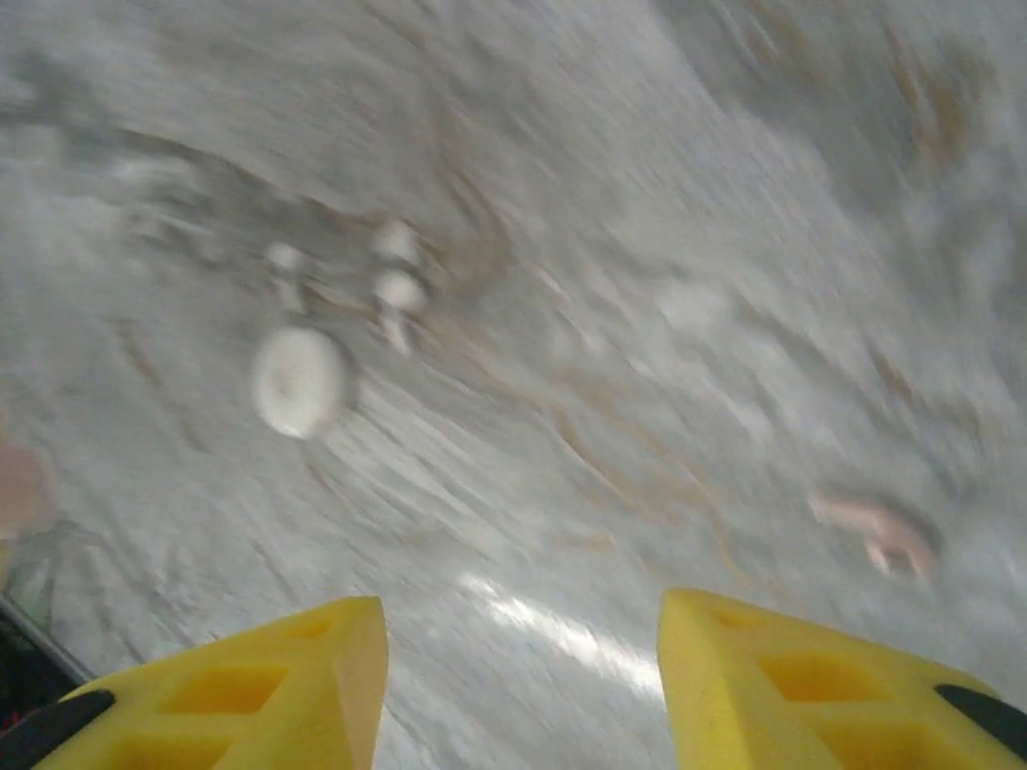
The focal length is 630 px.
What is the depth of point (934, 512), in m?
0.17
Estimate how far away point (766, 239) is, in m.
0.20
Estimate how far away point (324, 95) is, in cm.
30.0
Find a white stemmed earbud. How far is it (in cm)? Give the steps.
Location: (401, 295)
Opposite edges: (387, 337), (407, 273)
Span in the image = sqrt((407 - 387)^2 + (337 - 273)^2) = 67 px
Physical span ≈ 3.0 cm
Depth = focal length * physical span / span in the image = 630 * 3.0 / 67 = 28.2 cm
